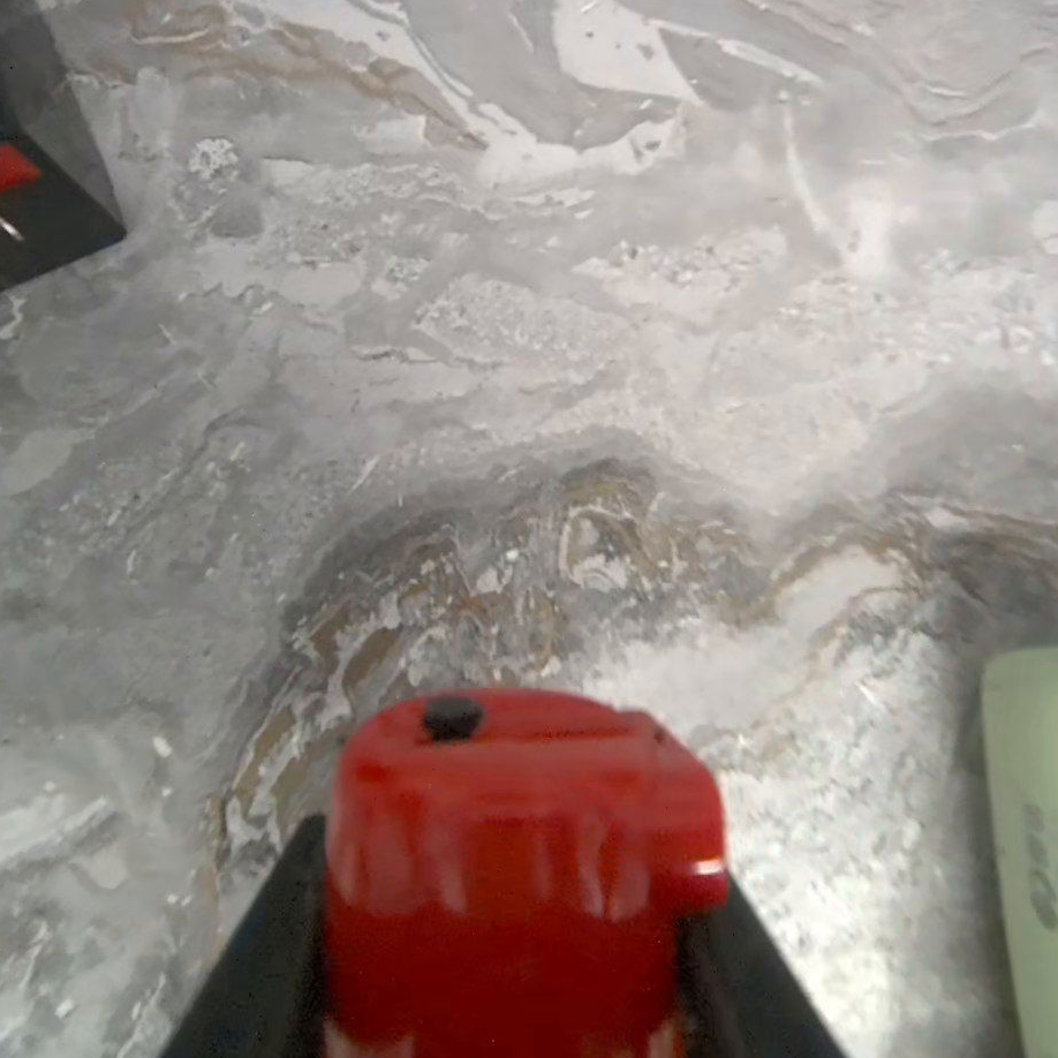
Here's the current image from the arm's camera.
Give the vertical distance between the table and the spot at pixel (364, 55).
0mm

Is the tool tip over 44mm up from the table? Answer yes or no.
yes

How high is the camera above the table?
158mm

